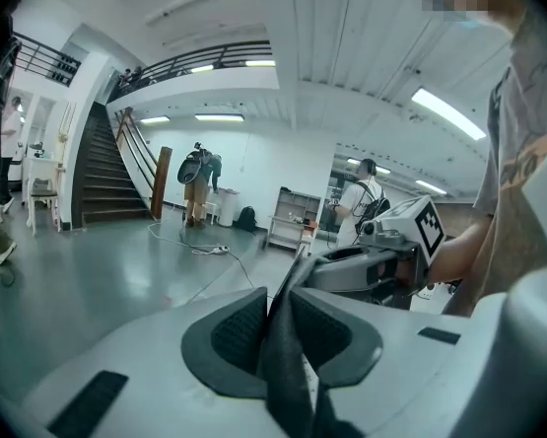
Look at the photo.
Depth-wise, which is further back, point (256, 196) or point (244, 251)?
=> point (256, 196)
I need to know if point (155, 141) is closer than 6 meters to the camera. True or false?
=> true
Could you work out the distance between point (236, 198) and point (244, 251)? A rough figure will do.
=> 1.4 meters
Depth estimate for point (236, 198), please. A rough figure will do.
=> 3.0 meters
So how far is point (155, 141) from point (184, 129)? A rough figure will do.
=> 1.1 meters
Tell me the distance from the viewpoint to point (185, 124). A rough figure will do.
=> 3.2 meters
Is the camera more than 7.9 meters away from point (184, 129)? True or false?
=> false
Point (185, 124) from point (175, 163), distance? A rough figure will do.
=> 1.1 meters
